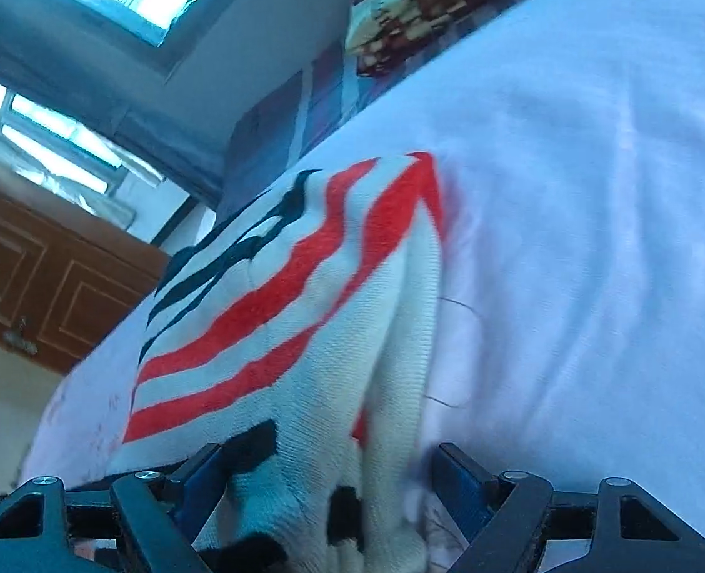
> What's the length of the vector from the white bedsheet @ (644, 222) to pixel (664, 262)?
About 0.02 m.
> Which is the closer of the two, pixel (33, 127) or the white bedsheet @ (644, 222)?
The white bedsheet @ (644, 222).
> Measured from the camera, is pixel (664, 262) farther than pixel (177, 7)?
No.
> So how far is pixel (452, 184) from pixel (177, 7)?
About 1.97 m.
> Where along the depth axis is pixel (452, 184), counting from the camera?
About 0.23 m.
